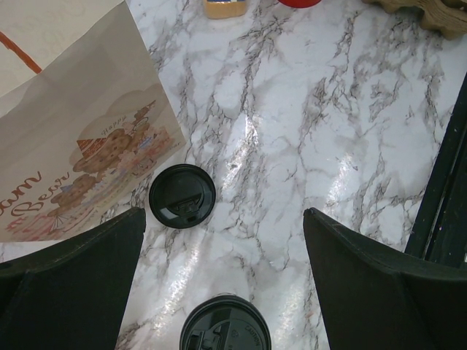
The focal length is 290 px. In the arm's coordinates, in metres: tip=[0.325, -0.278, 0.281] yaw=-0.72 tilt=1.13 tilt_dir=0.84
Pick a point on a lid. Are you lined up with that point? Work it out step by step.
Lid: pixel (182, 193)
Going straight down, the gripper lands at: (227, 238)
Offset right in the image ≈ -0.064 m
Offset up in the image ≈ 0.062 m
Image right, in the arm's axes = (cos(yaw), sin(yaw)) = (cos(-0.72), sin(-0.72)) = (0.752, -0.659)
Image up, in the arm's axes = (-sin(yaw), cos(yaw)) = (0.659, 0.752)
Move = offset right × image right + offset up × image up = -0.064 × (0.752, -0.659) + 0.062 × (0.659, 0.752) = (-0.007, 0.089) m
New position = tip + move = (0.325, -0.278) + (-0.007, 0.089) = (0.318, -0.189) m
Distance to move = √((-0.007)² + 0.089²) = 0.089 m
Lined up (within 0.02 m)? 0.089 ≥ 0.02, so no
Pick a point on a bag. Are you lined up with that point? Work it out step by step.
Bag: pixel (88, 122)
Going straight down, the gripper lands at: (227, 238)
Offset right in the image ≈ -0.105 m
Offset up in the image ≈ 0.078 m
Image right, in the arm's axes = (cos(yaw), sin(yaw)) = (cos(-0.72), sin(-0.72)) = (0.752, -0.659)
Image up, in the arm's axes = (-sin(yaw), cos(yaw)) = (0.659, 0.752)
Move = offset right × image right + offset up × image up = -0.105 × (0.752, -0.659) + 0.078 × (0.659, 0.752) = (-0.028, 0.128) m
New position = tip + move = (0.325, -0.278) + (-0.028, 0.128) = (0.297, -0.150) m
Distance to move = √((-0.028)² + 0.128²) = 0.131 m
Lined up (within 0.02 m)? 0.131 ≥ 0.02, so no
